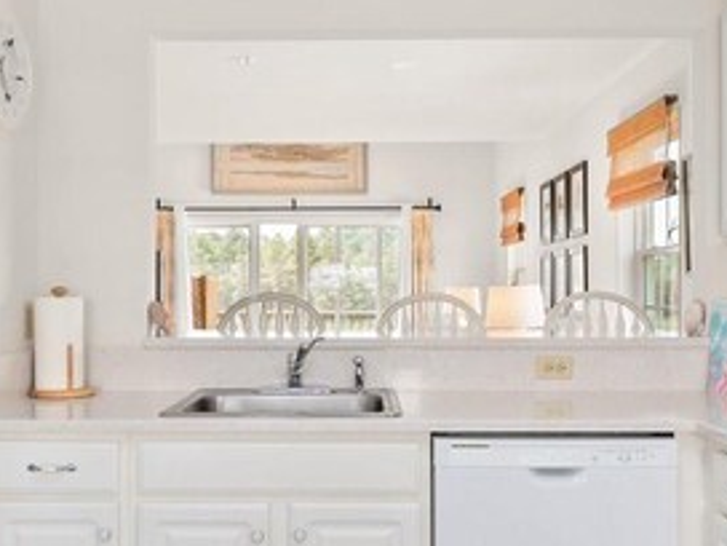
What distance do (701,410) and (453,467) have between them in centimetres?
70

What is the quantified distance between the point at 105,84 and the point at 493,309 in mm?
2518

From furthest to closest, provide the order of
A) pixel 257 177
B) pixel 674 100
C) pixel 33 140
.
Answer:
pixel 257 177, pixel 674 100, pixel 33 140

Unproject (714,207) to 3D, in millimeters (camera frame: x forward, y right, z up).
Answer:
(2758, 1078, 200)

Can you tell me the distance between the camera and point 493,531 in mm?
2137

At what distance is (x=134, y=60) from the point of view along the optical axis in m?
2.78

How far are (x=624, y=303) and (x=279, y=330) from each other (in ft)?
4.16

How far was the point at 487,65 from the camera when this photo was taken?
15.4 feet

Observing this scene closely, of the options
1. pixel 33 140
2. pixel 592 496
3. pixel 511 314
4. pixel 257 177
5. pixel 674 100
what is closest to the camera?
pixel 592 496

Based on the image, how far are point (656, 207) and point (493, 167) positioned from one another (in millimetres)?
3375

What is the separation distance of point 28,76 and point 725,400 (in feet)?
7.28

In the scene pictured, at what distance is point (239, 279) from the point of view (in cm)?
730

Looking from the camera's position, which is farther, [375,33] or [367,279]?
[367,279]

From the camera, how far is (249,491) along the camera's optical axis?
7.05ft

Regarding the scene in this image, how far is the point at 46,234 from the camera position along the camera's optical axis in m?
2.76

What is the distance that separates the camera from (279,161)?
740 cm

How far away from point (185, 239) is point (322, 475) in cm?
530

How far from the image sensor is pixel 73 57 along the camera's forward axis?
9.09 feet

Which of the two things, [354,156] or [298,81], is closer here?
[298,81]

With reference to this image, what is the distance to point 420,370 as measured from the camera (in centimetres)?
274

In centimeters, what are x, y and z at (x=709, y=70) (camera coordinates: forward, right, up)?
(277, 106, 62)

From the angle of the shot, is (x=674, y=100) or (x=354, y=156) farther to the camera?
(x=354, y=156)

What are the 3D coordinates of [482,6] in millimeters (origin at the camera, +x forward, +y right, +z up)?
(2786, 369, 830)
